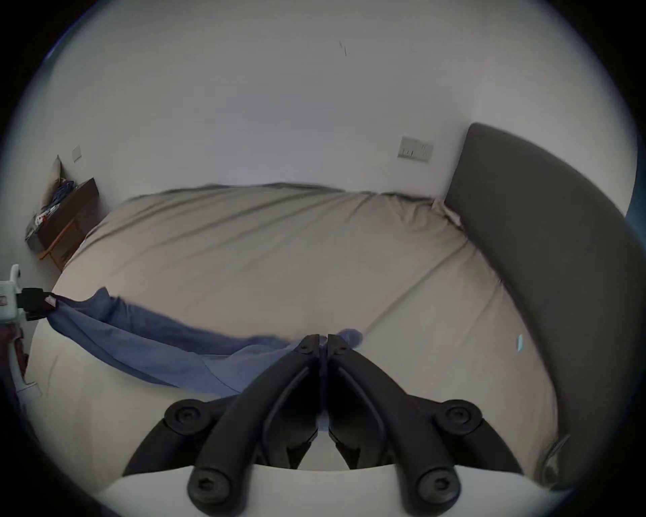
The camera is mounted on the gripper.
- the point at (313,206) camera depth (meters): 0.715
- the point at (244,335) distance from viewpoint (meters): 0.333
- range to the point at (224,157) (meters): 0.711
- the point at (452,239) depth (meters): 0.653
- the point at (212,157) camera distance (meters): 0.703
- the point at (419,302) depth (from camera) (meters): 0.422
- distance camera to the point at (366,165) (meters): 0.791
